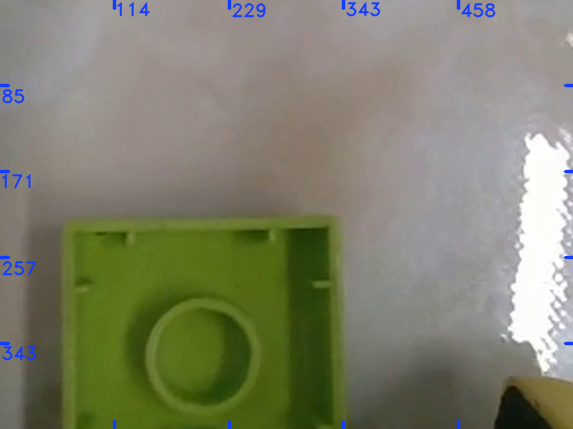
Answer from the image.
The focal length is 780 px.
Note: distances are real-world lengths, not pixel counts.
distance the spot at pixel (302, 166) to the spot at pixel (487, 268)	28 mm
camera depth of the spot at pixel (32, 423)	100 mm
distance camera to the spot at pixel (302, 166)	104 mm
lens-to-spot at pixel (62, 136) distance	101 mm
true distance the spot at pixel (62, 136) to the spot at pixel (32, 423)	37 mm
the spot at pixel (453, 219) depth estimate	107 mm
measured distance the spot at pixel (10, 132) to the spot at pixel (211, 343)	38 mm
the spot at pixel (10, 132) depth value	100 mm
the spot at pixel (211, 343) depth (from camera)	95 mm
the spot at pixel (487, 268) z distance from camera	107 mm
